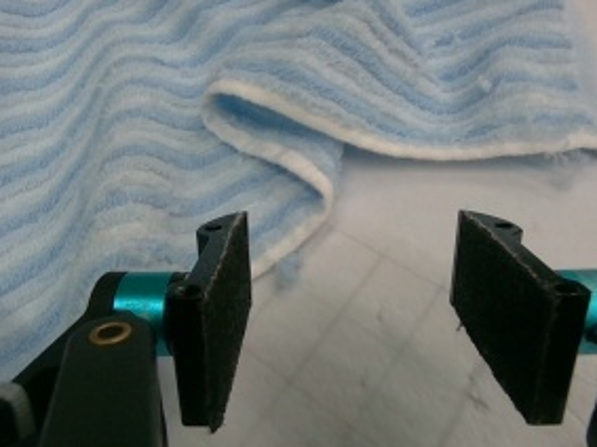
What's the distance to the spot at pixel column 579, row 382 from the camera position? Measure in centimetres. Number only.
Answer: 10.8
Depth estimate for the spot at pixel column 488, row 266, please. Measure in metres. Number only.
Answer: 0.086
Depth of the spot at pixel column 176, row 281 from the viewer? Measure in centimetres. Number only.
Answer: 7.8
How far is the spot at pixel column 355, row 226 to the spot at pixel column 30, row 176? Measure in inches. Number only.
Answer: 4.3
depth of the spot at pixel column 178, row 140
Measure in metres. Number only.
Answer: 0.161
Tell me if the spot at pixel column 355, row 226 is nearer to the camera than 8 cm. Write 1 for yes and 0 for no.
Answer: 0
